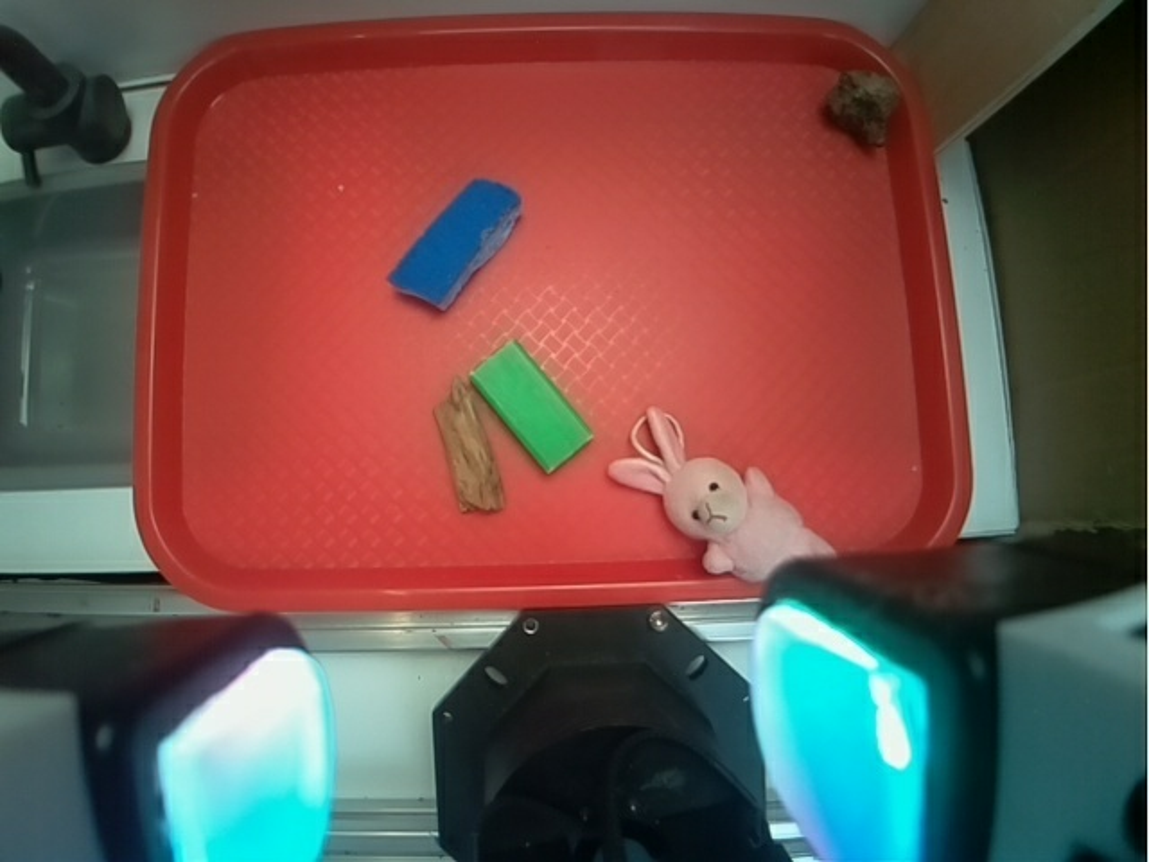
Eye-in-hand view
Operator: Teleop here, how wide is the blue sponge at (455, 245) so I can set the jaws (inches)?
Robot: 1.2 in
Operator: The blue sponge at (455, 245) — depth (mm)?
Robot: 280 mm
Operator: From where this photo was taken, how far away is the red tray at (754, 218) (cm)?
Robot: 30.0 cm
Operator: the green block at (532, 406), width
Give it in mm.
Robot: 30 mm
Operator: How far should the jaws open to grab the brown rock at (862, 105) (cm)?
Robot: 3.5 cm
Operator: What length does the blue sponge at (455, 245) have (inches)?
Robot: 2.8 in
